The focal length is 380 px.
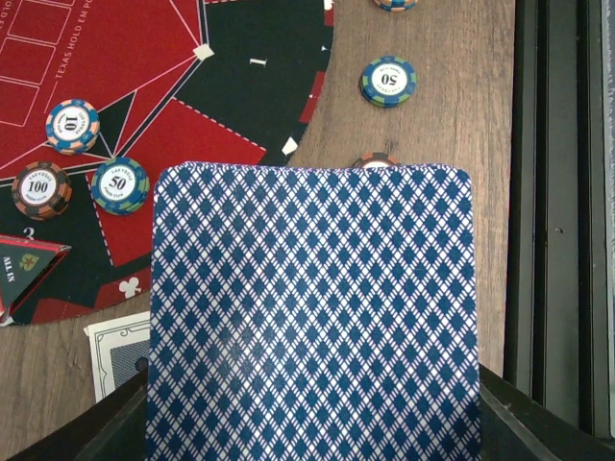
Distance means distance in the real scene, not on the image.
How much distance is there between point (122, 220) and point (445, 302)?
26.3 cm

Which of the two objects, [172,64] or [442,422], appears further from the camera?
[172,64]

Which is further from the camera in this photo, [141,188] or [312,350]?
[141,188]

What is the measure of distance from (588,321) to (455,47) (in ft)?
0.723

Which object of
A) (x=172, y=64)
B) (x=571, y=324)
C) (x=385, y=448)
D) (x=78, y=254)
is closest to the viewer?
(x=385, y=448)

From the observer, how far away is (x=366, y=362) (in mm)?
67

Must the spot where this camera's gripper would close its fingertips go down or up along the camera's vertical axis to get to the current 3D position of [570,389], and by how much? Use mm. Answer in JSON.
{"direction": "down", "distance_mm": 66}

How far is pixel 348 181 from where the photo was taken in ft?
0.242

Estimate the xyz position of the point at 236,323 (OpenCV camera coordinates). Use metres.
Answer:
(-0.014, 0.016, 0.069)

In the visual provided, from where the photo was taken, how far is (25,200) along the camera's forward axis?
267 millimetres

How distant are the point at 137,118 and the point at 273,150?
0.110 meters

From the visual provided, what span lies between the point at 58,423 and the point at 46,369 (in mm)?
37

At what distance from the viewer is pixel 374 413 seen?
6.6 centimetres

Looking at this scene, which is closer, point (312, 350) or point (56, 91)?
point (312, 350)

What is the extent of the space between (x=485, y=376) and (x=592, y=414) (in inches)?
9.33

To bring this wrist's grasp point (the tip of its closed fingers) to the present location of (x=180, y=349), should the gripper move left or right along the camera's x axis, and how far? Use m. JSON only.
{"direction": "left", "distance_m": 0.024}

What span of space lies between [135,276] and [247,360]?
229 millimetres

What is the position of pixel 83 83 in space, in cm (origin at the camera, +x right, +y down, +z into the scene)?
(-18.3, -12.1, 29.8)

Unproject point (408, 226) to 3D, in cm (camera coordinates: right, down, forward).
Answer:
(1.8, -0.1, 7.2)

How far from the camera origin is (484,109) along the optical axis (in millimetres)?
280

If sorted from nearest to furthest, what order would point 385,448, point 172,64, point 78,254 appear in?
1. point 385,448
2. point 78,254
3. point 172,64

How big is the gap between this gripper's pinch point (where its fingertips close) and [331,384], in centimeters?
2.7

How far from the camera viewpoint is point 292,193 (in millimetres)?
73

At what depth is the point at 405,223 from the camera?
72 millimetres

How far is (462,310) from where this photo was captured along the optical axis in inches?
2.73

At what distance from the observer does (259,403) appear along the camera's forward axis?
0.221ft

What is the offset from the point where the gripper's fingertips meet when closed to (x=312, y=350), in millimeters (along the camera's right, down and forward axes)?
(0, -14, -27)
